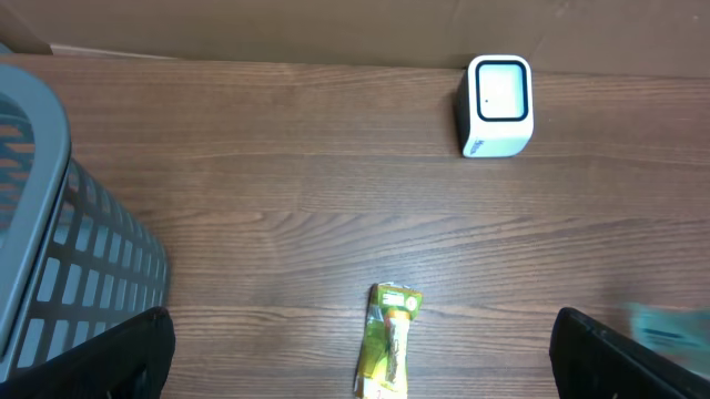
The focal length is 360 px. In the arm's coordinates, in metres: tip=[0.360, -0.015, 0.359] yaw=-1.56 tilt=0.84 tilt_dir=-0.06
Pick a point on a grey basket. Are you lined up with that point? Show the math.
Grey basket: pixel (84, 273)
Spot straight below the gripper: (332, 340)
Offset right in the picture ≈ -0.185 m
Offset up in the picture ≈ 0.042 m
Picture right, in the arm's axes = (cos(yaw), sin(yaw)) = (cos(-1.56), sin(-1.56)) = (0.011, -1.000)
Picture up, in the arm's axes = (-sin(yaw), cos(yaw)) = (1.000, 0.011)
Move = offset right × picture right + offset up × picture up = -0.185 × (0.011, -1.000) + 0.042 × (1.000, 0.011) = (0.040, 0.185) m
Goal = tip + move = (0.360, -0.015) + (0.040, 0.185) = (0.400, 0.170) m
Length of the move = √(0.040² + 0.185²) = 0.189 m
Lined up (within 0.02 m)? 0.189 ≥ 0.02, so no
